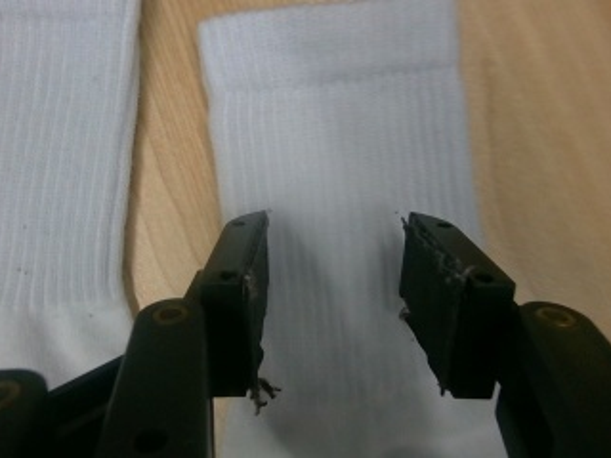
**Question:** Estimate how far from the lens the spot at column 331, row 58 is. (in millimetres) Just the number.
**Answer:** 118

**Question:** Tell me the distance between the camera and the spot at column 184, row 336. (in millimetres) Just the number.
**Answer:** 63

**Question:** Find the distance between the spot at column 522, row 176 and the spot at column 209, row 117. (in millimetres) Just the number.
**Answer:** 90

**Question:** Estimate depth: the spot at column 231, row 48. (in millimetres) Just the number.
**Answer:** 117

**Question:** Let me check the distance from the spot at column 283, row 71 to the spot at column 422, row 54. (in millimetres) Just the number.
**Answer:** 40

**Question:** dist the spot at column 331, row 58 to the spot at column 231, row 48 in millimetres? Just the number.
**Answer:** 28

**Question:** Say the depth of the spot at column 283, row 71. (in millimetres) Just the number.
**Answer:** 117

